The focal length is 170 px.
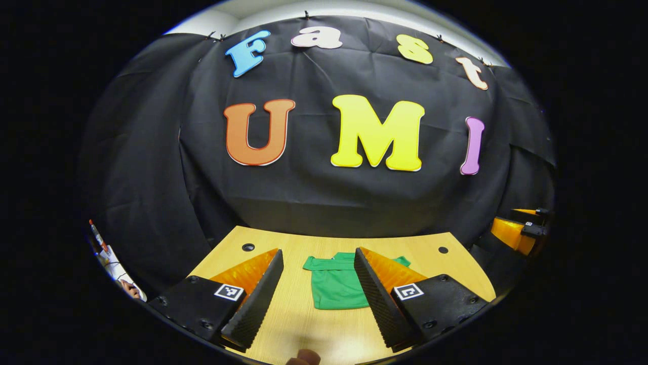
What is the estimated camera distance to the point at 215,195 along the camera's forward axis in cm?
55.9

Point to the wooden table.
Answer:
[303,324]

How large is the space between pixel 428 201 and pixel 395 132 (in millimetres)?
319

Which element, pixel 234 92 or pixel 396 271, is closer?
pixel 396 271

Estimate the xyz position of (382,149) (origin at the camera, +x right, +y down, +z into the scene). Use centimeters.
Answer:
(18.5, -12.4, 46.8)

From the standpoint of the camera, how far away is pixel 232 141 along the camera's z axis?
496 mm

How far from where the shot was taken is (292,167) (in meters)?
0.52

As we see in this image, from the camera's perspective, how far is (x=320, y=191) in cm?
53.3

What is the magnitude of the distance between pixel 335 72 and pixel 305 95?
137 millimetres

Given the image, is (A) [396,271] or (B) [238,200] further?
(B) [238,200]

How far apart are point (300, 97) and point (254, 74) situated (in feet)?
0.77

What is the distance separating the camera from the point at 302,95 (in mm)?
442

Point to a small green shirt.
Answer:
(336, 283)

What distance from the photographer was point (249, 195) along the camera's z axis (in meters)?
0.55

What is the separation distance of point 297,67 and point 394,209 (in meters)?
0.67

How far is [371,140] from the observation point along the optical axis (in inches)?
18.23

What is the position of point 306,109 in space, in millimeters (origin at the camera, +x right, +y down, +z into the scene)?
(-54, -267, 456)

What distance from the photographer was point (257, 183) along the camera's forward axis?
0.54 m
